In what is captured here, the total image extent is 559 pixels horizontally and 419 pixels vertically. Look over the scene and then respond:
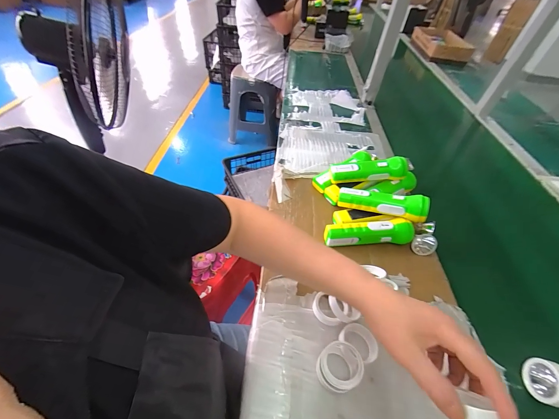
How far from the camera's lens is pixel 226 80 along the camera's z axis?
177.5 cm

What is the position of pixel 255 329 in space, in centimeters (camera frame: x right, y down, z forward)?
(-3.6, 17.9, 37.7)

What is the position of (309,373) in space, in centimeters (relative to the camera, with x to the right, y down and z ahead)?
(4.2, 22.2, 34.4)

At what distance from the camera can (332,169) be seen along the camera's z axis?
55.6cm

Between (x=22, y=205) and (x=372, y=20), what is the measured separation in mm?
2007

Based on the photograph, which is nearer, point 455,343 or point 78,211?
point 78,211

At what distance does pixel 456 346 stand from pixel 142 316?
272 millimetres

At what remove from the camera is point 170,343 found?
20.8 centimetres

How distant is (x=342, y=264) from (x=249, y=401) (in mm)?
211

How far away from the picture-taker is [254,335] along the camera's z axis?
1.221 feet

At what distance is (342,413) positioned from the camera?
0.321 metres

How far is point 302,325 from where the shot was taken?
1.264 ft

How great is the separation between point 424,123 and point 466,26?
1.727ft

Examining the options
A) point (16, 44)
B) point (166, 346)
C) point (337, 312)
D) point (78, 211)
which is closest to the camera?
point (78, 211)

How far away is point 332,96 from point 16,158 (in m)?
0.897

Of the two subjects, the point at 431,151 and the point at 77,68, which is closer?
the point at 77,68

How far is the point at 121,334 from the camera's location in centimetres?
17.6

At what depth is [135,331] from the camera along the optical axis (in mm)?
188

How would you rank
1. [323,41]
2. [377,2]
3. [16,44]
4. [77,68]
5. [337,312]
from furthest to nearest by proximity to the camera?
[16,44] → [377,2] → [323,41] → [77,68] → [337,312]

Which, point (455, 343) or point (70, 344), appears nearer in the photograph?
point (70, 344)

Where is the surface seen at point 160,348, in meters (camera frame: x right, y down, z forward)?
(-0.094, 0.109, 0.199)

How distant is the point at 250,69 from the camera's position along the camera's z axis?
1.379 metres

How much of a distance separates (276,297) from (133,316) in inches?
10.03
